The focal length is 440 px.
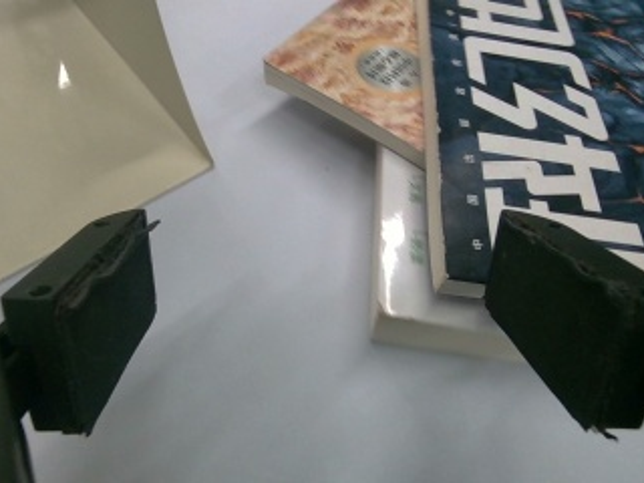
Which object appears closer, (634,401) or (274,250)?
(634,401)

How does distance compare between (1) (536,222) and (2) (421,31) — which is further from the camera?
(2) (421,31)

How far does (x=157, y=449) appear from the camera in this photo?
105 millimetres

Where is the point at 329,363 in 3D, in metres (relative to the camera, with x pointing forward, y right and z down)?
(0.122, 0.002, 0.034)

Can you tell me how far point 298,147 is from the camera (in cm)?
15.9

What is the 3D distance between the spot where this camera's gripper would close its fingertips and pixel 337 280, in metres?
0.025

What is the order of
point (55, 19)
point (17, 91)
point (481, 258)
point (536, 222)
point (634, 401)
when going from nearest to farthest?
point (634, 401) → point (536, 222) → point (481, 258) → point (17, 91) → point (55, 19)

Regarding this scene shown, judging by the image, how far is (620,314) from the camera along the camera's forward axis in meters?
0.067

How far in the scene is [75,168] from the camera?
0.465ft

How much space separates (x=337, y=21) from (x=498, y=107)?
67 millimetres

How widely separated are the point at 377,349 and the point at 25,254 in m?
0.108

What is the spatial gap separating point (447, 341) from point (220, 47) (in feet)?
0.481

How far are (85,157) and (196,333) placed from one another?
7.5 centimetres

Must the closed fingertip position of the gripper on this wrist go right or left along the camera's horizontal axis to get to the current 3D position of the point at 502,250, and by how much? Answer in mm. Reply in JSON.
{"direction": "right", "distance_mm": 35}

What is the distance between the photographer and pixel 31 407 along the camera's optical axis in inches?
2.58

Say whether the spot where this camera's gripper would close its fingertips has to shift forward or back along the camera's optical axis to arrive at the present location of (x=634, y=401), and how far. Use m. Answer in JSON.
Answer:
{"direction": "back", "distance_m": 0.042}

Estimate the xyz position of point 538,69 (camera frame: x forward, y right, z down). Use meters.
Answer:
(0.149, 0.072, -0.057)

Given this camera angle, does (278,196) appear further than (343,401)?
Yes

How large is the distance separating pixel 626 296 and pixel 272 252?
9.2 cm

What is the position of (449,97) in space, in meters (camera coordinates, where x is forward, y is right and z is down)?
(0.137, 0.039, -0.044)

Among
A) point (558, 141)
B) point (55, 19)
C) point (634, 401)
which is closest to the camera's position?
point (634, 401)

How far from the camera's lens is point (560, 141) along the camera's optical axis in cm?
13.3

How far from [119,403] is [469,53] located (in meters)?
0.151

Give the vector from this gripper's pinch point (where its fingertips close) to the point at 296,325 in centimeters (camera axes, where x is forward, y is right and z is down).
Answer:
(1.4, -1.0, 2.2)

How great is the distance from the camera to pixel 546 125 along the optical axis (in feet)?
0.446

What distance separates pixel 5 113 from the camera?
148 millimetres

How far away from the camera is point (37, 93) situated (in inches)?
6.09
